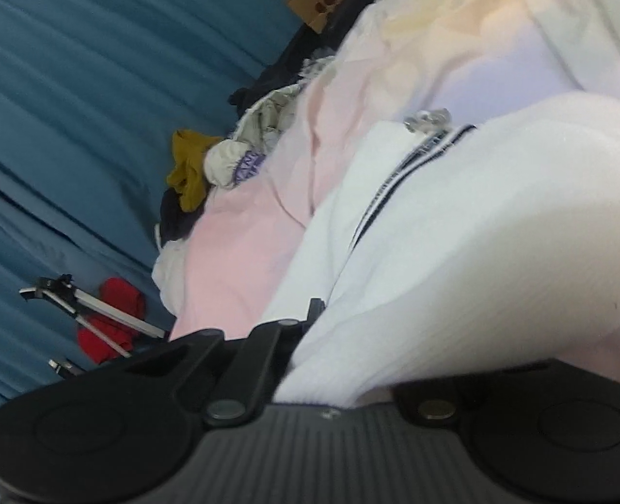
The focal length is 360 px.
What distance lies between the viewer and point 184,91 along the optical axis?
1.352 metres

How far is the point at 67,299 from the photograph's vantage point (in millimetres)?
1199

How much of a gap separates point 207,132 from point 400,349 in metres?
1.534

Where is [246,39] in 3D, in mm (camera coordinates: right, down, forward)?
(-291, -911, 1355)

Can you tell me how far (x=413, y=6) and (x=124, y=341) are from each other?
1558mm

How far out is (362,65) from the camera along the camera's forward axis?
15.47 inches

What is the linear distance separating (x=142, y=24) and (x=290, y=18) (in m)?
0.666

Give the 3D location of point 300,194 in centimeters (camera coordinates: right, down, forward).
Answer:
(-1.0, -6.0, 37.3)

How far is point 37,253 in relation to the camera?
1.308 metres

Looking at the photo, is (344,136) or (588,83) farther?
(344,136)

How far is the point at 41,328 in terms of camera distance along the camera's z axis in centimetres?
139.5

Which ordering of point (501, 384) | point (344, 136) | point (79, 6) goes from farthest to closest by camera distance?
point (79, 6) > point (344, 136) > point (501, 384)

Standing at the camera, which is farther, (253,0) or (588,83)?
(253,0)

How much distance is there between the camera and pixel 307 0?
1.154 meters

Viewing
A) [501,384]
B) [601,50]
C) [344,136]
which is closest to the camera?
[501,384]

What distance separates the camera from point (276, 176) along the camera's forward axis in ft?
1.416

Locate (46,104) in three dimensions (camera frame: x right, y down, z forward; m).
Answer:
(-1.160, -0.602, 1.156)

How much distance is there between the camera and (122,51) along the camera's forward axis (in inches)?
47.61

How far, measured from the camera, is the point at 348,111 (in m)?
0.367

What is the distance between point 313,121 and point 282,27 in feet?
4.203

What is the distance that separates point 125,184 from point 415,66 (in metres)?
1.423

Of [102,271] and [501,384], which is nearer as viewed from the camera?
[501,384]

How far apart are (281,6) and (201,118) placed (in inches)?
24.72
